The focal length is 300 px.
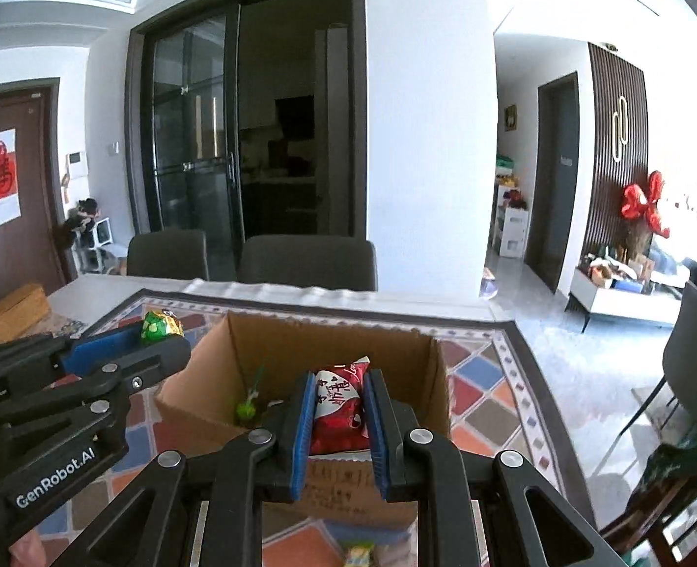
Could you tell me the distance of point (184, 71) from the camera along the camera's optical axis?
1303 mm

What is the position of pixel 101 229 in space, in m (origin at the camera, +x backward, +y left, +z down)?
(-1.597, 1.741, -0.406)

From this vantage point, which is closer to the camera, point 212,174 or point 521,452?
point 521,452

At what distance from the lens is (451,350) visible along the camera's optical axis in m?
0.507

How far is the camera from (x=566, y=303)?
7.013 feet

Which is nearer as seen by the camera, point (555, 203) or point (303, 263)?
point (303, 263)

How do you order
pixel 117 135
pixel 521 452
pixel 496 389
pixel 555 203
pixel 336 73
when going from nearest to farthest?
1. pixel 521 452
2. pixel 496 389
3. pixel 336 73
4. pixel 117 135
5. pixel 555 203

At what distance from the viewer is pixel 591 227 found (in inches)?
71.54

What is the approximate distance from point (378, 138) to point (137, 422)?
1.324 m

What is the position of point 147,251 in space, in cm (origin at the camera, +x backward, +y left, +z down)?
(-89.6, 70.8, -12.1)

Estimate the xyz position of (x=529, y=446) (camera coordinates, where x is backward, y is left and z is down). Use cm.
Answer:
(-30.1, -23.8, 20.8)

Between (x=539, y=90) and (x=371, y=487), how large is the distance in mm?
3668

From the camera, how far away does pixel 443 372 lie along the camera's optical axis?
0.239 meters

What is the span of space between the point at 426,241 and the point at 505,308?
1.212 meters

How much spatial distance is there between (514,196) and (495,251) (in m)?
0.730

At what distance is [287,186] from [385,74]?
2384mm

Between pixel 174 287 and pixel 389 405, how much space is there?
0.825m

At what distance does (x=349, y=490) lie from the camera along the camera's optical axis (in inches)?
7.32

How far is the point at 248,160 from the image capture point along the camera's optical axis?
10.983 ft

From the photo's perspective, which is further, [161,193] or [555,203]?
[555,203]

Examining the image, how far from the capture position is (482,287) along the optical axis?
1.873 m

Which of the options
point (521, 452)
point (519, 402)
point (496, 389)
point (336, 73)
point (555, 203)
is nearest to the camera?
point (521, 452)

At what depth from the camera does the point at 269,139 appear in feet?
10.580
